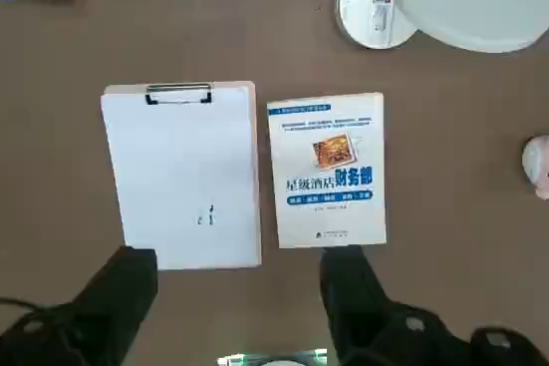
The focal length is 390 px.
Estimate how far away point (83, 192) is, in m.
0.609
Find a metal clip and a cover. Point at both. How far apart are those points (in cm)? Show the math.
Metal clip: pixel (179, 88), depth ≈ 56.4 cm
Cover: pixel (328, 170), depth ≈ 58.9 cm
Difference across the image ≈ 25.2 cm
Depth difference = 58.9 − 56.4 = 2.5 cm
Total distance = √(difference across the image² + depth difference²) = √(25.2² + 2.5²) = 25.3 cm
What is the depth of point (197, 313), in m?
0.668
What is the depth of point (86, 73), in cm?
56.1
